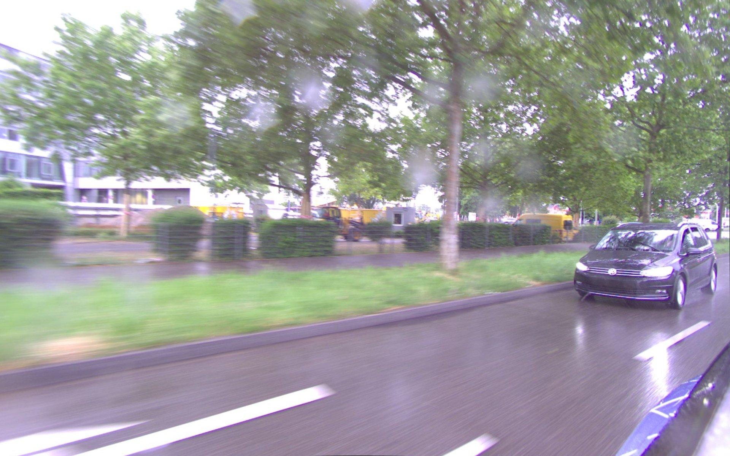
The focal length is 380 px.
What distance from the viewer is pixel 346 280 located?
8708mm

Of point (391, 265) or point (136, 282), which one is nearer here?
point (136, 282)

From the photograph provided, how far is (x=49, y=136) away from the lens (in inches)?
889

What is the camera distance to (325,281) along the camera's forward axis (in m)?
8.39

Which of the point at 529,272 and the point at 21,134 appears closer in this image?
the point at 529,272

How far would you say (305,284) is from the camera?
810 centimetres

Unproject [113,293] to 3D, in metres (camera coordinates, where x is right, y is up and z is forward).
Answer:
(-4.20, -1.15, 6.43)

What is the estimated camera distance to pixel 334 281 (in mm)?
8365

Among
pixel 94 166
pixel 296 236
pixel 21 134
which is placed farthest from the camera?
pixel 94 166

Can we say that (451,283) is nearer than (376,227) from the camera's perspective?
Yes

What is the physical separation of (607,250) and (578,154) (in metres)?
11.9

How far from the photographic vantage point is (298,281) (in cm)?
885

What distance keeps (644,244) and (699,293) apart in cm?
149

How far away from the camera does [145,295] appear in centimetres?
675

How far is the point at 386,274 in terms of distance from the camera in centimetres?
999

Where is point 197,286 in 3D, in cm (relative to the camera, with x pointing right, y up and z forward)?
(-310, -116, 722)

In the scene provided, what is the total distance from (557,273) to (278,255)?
9855 mm

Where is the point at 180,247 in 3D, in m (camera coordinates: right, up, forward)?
(-6.16, -0.77, 12.96)

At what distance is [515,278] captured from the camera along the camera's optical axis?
29.9 ft

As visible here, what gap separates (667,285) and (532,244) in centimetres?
1919

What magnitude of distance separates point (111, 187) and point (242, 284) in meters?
65.1

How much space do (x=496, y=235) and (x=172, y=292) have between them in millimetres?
20002

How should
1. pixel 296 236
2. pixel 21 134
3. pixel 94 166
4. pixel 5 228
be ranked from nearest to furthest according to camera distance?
pixel 5 228
pixel 296 236
pixel 21 134
pixel 94 166
